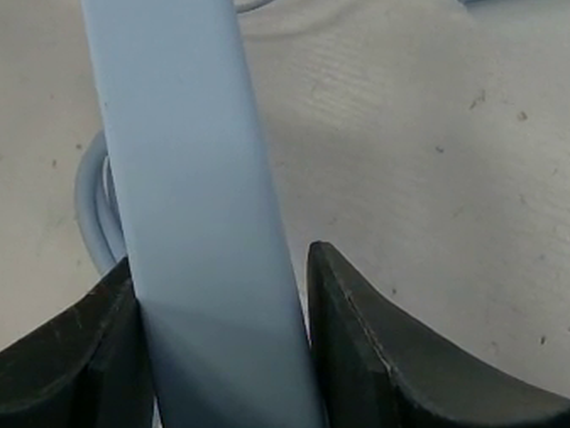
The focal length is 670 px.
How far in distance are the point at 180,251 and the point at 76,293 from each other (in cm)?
18.1

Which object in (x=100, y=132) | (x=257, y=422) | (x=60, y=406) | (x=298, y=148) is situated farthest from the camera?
(x=100, y=132)

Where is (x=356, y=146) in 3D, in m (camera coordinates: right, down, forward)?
(0.024, -0.024, 0.233)

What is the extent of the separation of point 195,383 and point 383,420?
0.047 metres

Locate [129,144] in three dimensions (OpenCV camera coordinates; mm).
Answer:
(-27, -12, 112)

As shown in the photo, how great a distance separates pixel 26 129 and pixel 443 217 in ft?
0.655

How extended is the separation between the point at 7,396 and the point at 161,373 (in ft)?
0.156

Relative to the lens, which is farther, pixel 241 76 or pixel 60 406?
pixel 241 76

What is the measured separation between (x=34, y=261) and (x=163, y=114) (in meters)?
0.204

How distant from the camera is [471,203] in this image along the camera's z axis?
8.41 inches

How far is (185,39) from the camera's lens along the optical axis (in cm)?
11.3

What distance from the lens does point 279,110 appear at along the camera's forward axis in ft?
0.816

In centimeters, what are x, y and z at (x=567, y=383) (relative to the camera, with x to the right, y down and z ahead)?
(7.9, 4.7, 19.4)

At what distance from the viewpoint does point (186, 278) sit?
0.113 m

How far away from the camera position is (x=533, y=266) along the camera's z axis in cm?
20.3

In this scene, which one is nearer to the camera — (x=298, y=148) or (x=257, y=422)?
(x=257, y=422)

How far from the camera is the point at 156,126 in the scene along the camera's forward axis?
0.112m

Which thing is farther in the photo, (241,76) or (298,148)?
(298,148)

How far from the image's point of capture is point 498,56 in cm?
21.7

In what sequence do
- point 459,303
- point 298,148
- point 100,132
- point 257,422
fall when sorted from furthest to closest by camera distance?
point 100,132 → point 298,148 → point 459,303 → point 257,422

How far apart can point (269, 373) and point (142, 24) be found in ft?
0.207

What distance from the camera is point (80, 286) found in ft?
0.909

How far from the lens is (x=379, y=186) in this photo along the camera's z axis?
0.746ft
